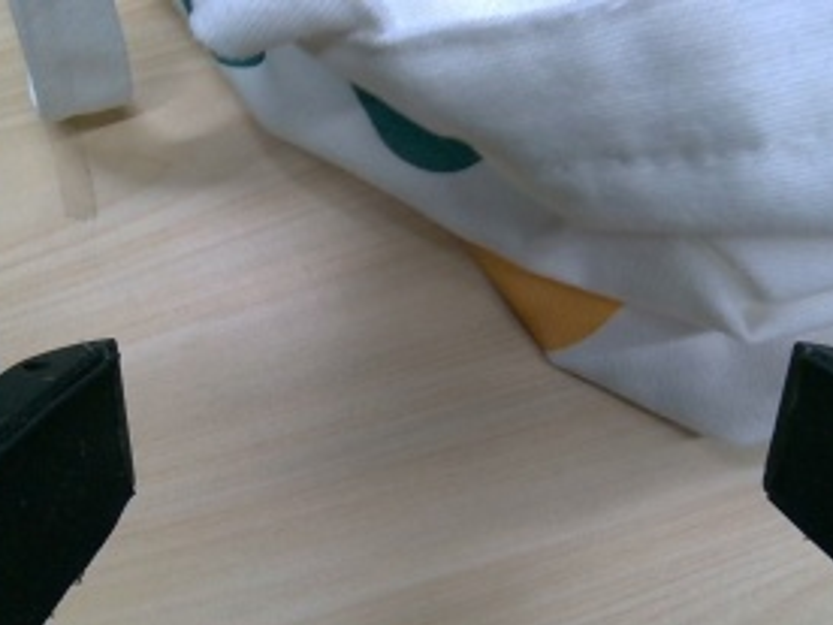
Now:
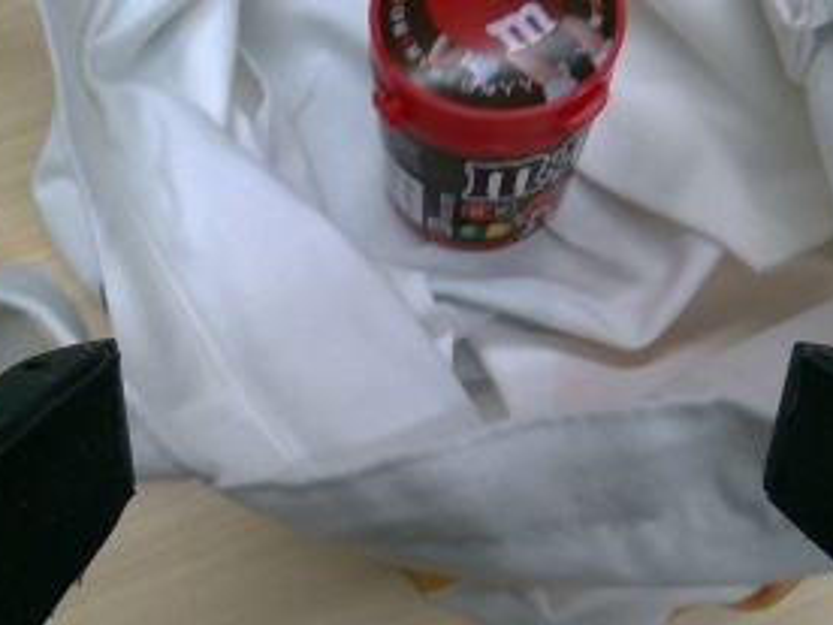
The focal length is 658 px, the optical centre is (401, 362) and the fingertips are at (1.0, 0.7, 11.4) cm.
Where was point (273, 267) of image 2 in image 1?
out of view
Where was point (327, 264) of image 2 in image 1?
out of view
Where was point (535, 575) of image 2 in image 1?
[800, 206]
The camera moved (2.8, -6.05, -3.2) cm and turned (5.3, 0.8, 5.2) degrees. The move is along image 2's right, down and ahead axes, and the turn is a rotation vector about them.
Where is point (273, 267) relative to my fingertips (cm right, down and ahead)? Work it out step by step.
Match in image 1: out of view, so can't triangulate
Estimated depth ~ 16.7 cm
Right of the camera = (x - centre x) * depth / focal length = (273 - 401) * 16.7 / 658 = -3.2 cm
Down from the camera = (y - centre y) * depth / focal length = (267 - 362) * 16.7 / 658 = -2.4 cm
From the fingertips = (right, down, depth) - fingertips = (-3.2, -2.4, 16.7) - (1.0, 0.7, 11.4) = (-4.2, -3.1, 5.3) cm
If I closed now, would that point be between the fingertips? no
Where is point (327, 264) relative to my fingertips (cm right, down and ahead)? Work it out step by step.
Match in image 1: out of view, so can't triangulate
Estimated depth ~ 16.6 cm
Right of the camera = (x - centre x) * depth / focal length = (327 - 401) * 16.6 / 658 = -1.9 cm
Down from the camera = (y - centre y) * depth / focal length = (264 - 362) * 16.6 / 658 = -2.5 cm
From the fingertips = (right, down, depth) - fingertips = (-1.9, -2.5, 16.6) - (1.0, 0.7, 11.4) = (-2.9, -3.2, 5.2) cm
If I closed now, would that point be between the fingertips? no
